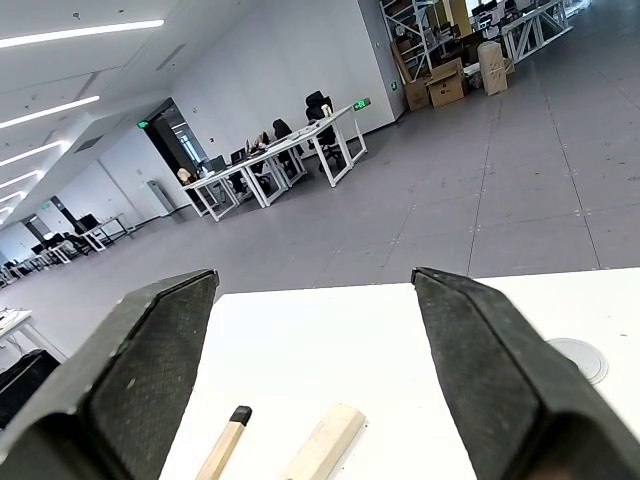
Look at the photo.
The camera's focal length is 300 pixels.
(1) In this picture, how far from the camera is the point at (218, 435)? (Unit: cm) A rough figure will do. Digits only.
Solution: 40
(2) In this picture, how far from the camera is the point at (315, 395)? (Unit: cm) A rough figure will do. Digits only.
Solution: 38
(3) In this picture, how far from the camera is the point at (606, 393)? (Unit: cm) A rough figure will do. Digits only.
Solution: 25
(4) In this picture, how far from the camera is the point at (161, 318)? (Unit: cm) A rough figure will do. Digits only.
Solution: 7
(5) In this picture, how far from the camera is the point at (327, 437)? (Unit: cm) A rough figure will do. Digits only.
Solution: 30
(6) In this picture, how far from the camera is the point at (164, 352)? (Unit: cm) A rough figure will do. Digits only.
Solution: 7
